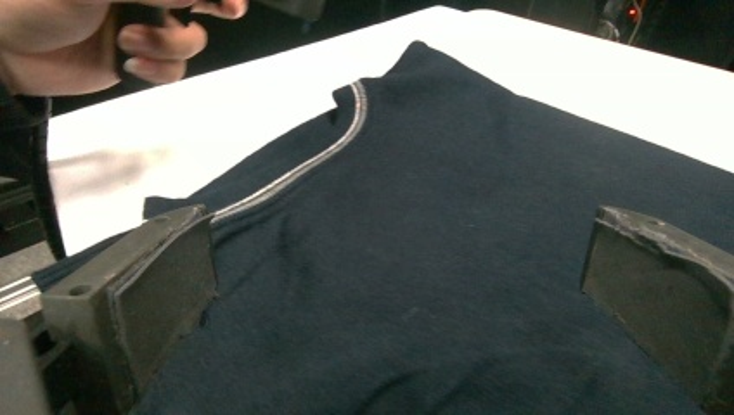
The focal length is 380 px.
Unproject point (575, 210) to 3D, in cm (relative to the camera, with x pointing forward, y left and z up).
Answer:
(21.2, -11.9, -0.2)

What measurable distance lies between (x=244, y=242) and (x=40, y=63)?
5.53 inches

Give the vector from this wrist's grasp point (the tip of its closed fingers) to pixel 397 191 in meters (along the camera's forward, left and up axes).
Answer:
(0.117, -0.010, 0.016)

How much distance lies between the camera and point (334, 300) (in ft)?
0.566

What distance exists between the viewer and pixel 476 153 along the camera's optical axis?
25.5 centimetres

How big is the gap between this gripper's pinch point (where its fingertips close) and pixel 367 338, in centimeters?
6.7

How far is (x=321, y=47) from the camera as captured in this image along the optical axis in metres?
0.438

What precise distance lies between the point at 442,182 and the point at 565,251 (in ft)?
0.259

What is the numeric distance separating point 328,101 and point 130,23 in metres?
0.162

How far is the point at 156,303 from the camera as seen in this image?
2.70 inches

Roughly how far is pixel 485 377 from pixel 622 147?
19.1cm

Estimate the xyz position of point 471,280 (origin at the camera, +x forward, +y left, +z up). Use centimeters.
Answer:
(17.9, -5.0, -3.5)

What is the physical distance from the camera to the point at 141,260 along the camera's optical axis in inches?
2.64

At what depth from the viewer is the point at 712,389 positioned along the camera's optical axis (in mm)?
63

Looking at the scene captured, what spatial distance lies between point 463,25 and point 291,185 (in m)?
0.362

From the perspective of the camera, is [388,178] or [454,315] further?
[388,178]

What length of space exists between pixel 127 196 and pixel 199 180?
4.7 centimetres

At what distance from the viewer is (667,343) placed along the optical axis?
2.77 inches

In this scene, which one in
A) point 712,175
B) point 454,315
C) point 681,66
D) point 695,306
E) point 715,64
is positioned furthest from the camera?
point 715,64

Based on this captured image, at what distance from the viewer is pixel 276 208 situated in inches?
8.62

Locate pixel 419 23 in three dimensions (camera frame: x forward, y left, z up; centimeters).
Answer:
(48.3, -6.9, 23.7)

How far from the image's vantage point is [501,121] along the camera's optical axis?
27.7cm

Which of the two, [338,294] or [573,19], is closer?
[338,294]

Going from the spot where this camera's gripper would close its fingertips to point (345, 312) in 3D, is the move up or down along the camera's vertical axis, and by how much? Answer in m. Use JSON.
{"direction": "down", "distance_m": 0.040}

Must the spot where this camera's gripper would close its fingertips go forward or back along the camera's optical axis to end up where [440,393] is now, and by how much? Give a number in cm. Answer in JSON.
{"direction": "forward", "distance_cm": 2.7}

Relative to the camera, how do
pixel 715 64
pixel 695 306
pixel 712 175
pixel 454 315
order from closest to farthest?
pixel 695 306
pixel 454 315
pixel 712 175
pixel 715 64

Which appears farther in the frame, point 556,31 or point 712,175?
point 556,31
